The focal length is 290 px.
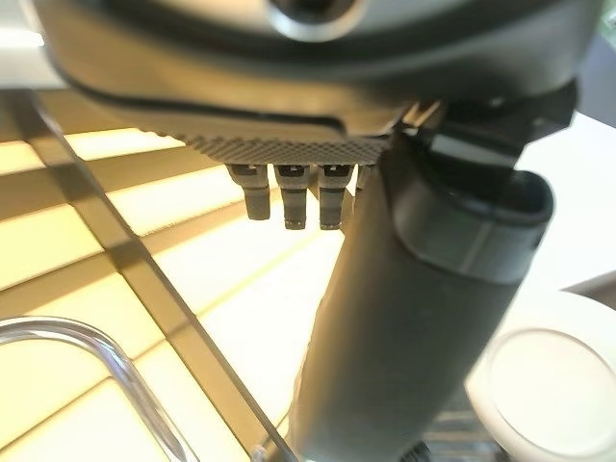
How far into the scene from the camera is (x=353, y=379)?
7.8cm

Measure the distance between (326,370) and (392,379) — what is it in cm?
1.8

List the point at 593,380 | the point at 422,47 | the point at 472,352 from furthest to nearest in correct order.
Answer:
the point at 593,380
the point at 472,352
the point at 422,47

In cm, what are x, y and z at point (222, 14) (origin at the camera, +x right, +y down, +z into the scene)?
(-1.4, -3.2, 4.0)

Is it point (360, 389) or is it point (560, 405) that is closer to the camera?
point (360, 389)

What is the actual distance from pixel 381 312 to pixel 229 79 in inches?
2.13

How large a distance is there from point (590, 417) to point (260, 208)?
371mm

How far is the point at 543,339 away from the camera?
1.032ft

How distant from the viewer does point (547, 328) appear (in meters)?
0.31

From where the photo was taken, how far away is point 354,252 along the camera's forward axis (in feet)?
0.22

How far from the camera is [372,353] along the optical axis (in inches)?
2.82

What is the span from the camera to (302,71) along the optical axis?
0.04m

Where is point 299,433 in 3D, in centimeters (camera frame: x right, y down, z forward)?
(-0.7, 6.6, 10.2)

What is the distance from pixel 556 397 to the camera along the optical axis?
0.30 meters

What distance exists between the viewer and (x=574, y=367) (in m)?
0.29

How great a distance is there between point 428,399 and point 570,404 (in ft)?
1.11

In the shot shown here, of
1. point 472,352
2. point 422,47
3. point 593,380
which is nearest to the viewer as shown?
point 422,47

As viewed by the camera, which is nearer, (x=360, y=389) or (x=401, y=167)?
(x=401, y=167)

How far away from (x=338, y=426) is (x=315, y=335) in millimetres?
30

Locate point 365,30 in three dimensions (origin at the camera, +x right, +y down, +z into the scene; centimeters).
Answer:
(0.6, -2.9, 4.0)

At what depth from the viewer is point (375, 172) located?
0.218 ft

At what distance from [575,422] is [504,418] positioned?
0.231ft

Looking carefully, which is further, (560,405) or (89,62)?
(560,405)
